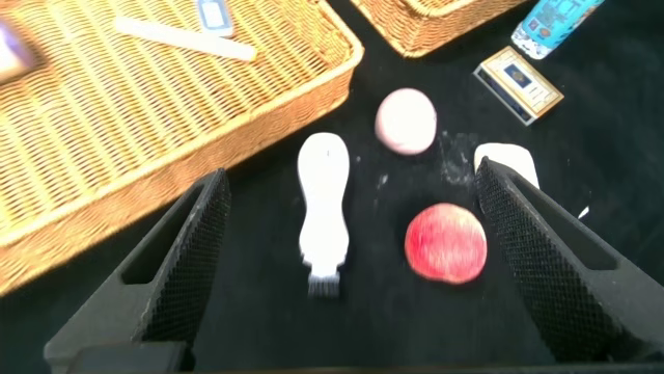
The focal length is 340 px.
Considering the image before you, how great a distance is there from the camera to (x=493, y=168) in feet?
0.372

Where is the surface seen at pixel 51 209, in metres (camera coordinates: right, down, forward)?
(-0.239, 0.020, 0.289)

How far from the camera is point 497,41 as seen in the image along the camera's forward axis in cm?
46.7

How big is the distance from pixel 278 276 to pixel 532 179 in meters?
0.283

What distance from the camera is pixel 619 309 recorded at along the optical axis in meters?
0.066

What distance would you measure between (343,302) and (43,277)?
252mm

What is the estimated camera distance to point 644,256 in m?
0.367

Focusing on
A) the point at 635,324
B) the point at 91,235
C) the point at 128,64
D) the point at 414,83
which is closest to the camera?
the point at 635,324

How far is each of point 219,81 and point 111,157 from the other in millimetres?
132

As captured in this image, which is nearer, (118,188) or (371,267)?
(118,188)

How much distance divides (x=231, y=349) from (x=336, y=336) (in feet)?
0.287

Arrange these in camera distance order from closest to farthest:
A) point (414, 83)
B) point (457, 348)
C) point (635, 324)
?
point (635, 324) < point (457, 348) < point (414, 83)

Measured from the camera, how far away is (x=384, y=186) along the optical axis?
0.352 metres

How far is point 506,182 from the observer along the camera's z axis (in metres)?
0.104

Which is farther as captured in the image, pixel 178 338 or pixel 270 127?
pixel 270 127

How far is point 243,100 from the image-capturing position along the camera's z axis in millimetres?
359

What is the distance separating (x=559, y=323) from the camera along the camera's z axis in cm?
8.0

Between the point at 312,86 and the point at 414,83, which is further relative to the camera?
the point at 414,83

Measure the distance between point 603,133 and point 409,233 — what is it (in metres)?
0.327

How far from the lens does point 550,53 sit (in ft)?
1.552

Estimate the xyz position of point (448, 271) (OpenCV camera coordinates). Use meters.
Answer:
(0.101, 0.070, 0.274)

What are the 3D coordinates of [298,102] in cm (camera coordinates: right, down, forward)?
(-2.5, -7.8, 31.3)

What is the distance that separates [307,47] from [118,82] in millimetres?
208
